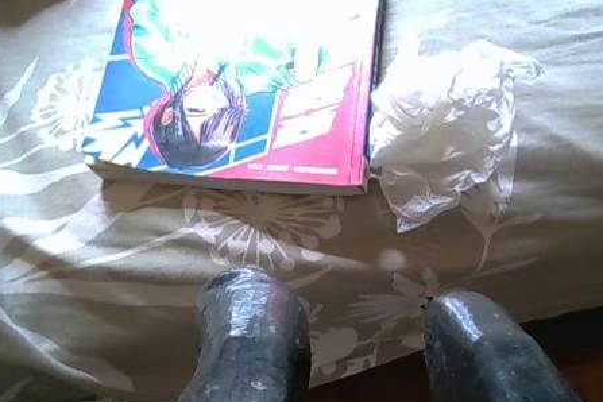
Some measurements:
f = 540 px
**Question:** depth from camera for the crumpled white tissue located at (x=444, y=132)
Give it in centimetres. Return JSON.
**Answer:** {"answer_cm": 29.0}

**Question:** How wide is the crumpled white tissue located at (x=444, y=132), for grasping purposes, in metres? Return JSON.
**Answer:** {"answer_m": 0.074}

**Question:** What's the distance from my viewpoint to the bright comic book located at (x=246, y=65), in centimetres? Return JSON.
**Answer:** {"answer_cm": 29.7}

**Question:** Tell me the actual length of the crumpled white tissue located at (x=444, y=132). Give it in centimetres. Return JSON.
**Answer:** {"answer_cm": 11.4}

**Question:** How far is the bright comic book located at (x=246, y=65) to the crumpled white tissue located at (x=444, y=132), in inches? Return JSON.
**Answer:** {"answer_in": 4.5}

